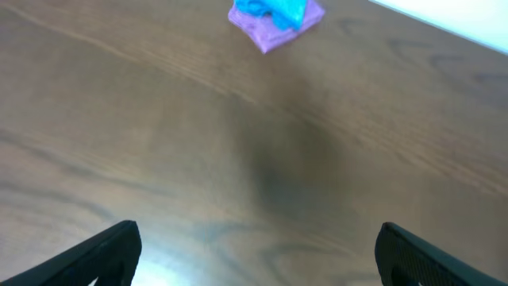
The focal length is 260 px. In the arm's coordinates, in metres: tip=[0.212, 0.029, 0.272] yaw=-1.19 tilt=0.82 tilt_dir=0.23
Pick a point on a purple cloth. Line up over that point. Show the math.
Purple cloth: pixel (268, 36)
Going straight down, the gripper lands at: (220, 237)
Error right in the image ≈ 0.063 m
Error up in the image ≈ 0.335 m
Image right, in the arm's axes = (cos(yaw), sin(yaw)) = (cos(-1.19), sin(-1.19)) = (0.372, -0.928)
Image up, in the arm's axes = (-sin(yaw), cos(yaw)) = (0.928, 0.372)
Move = error right · image right + error up · image up = 0.063 · (0.372, -0.928) + 0.335 · (0.928, 0.372) = (0.334, 0.066) m
Target = tip + move = (0.212, 0.029) + (0.334, 0.066) = (0.546, 0.095) m
Distance to move = √(0.334² + 0.066²) = 0.340 m
Lined up to begin with (within 0.02 m)? 0.340 ≥ 0.02, so no
